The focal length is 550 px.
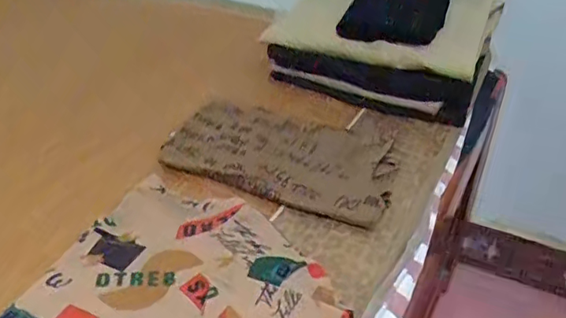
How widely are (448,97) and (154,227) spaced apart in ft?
1.35

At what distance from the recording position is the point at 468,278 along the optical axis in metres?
1.11

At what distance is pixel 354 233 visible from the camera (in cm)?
53.8

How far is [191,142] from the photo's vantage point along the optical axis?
0.61 metres

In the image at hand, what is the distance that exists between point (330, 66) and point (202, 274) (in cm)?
37.6

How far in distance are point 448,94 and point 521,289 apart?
23.85 inches

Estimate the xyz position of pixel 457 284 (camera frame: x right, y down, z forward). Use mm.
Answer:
(350, 252, 1102)

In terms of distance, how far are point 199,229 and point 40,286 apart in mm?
148

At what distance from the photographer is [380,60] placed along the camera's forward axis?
0.72 m

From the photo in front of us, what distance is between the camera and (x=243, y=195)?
1.891 feet

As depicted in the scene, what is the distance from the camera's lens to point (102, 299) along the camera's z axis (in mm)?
458

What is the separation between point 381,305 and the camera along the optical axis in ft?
1.60

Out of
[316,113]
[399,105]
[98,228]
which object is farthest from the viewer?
[316,113]

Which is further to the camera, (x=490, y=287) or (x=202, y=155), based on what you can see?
(x=490, y=287)

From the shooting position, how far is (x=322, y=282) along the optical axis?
481mm

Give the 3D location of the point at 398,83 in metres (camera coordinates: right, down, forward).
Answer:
(0.153, -0.101, 0.729)

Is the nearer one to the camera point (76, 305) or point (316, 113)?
point (76, 305)

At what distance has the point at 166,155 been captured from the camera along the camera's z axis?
60.2cm

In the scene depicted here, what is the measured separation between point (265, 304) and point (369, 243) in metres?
0.13

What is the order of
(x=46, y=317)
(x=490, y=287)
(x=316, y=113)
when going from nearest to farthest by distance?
(x=46, y=317) → (x=316, y=113) → (x=490, y=287)

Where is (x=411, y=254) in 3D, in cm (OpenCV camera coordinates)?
(12.7, 9.5, 54.4)

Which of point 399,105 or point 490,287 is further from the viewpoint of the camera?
point 490,287

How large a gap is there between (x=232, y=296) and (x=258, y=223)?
88 millimetres
